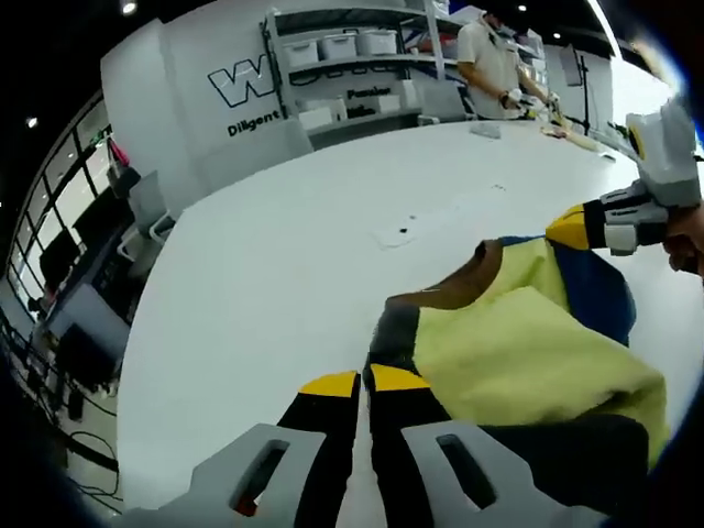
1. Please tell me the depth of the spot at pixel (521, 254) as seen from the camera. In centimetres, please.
17.4 cm or so.
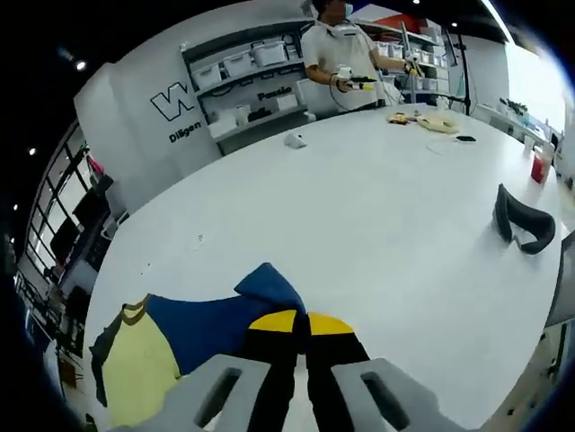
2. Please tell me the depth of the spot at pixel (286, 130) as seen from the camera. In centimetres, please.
229.7 cm or so.
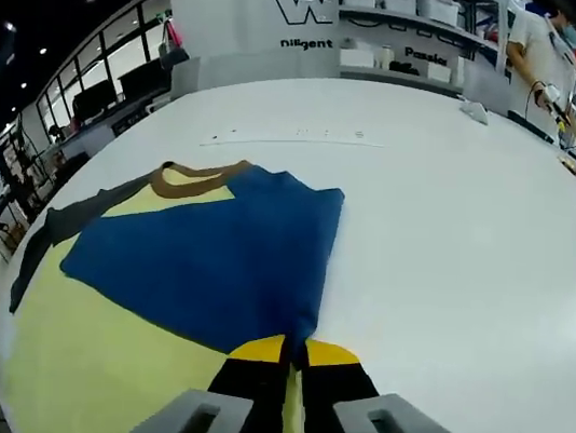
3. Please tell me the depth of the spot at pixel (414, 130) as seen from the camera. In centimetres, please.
33.5 cm or so.
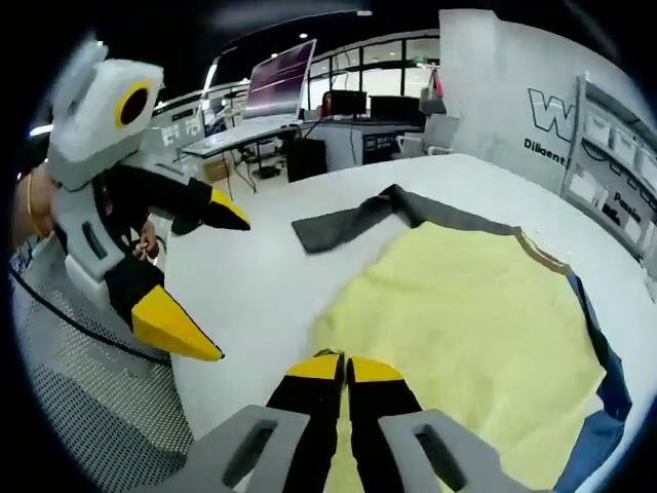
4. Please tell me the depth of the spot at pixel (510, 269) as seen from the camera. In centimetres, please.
21.6 cm or so.
